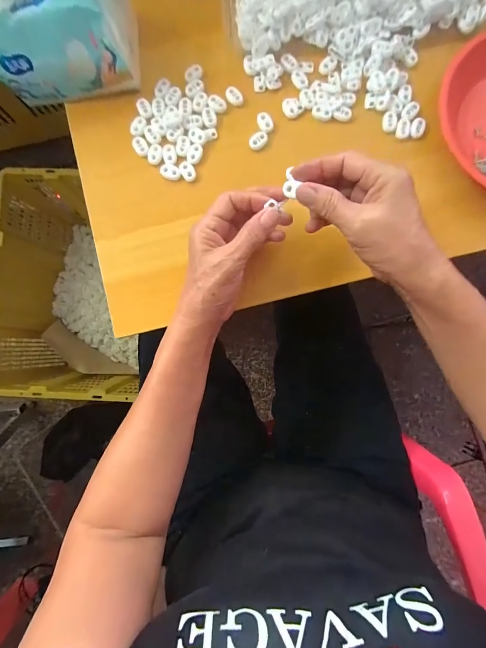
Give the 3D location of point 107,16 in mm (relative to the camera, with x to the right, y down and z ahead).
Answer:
(-128, -290, 287)

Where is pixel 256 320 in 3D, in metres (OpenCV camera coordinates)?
(0.039, -0.010, 0.857)

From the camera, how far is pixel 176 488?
1.016ft

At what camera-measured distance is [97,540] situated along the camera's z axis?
0.828 ft

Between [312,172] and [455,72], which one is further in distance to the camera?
[455,72]

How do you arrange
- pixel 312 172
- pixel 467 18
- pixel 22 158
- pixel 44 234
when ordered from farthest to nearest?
pixel 22 158, pixel 44 234, pixel 467 18, pixel 312 172

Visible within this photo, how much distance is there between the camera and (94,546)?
0.816 ft

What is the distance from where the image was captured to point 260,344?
854mm

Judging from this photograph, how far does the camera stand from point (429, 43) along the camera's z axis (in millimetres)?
357

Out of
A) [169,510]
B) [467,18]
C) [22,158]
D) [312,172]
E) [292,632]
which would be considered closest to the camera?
[292,632]

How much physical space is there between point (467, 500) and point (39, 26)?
0.666m

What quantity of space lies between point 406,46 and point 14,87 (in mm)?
436

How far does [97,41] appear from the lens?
0.295m

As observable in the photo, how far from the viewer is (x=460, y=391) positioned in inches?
11.50

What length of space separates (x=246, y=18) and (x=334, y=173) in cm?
22.7

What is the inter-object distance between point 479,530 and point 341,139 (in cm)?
47.7

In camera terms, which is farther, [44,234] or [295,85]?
[44,234]

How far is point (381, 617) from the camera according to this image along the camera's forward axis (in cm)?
19.3

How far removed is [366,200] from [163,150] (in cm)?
23.1

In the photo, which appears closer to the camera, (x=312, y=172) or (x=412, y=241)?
(x=412, y=241)

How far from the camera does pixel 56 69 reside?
1.027 ft

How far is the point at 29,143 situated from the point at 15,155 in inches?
2.02

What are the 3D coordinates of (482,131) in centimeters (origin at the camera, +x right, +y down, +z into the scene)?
(26.9, -21.7, 34.2)
